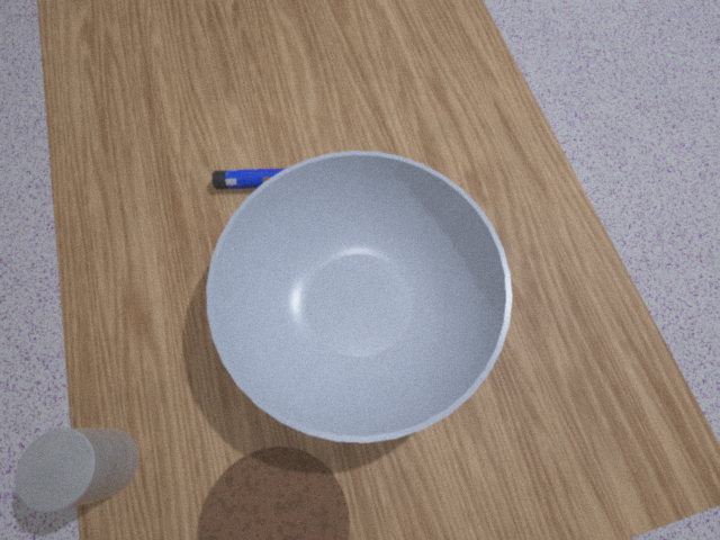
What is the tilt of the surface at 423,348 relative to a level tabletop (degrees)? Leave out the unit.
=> 36
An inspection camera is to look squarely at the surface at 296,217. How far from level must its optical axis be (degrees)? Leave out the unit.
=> 38
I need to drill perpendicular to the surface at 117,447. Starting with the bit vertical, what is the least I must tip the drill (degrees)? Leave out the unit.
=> 90
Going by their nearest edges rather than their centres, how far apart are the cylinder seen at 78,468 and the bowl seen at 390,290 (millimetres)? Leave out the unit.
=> 76
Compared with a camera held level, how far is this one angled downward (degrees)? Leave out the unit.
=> 70
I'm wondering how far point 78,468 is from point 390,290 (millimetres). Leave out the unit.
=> 199
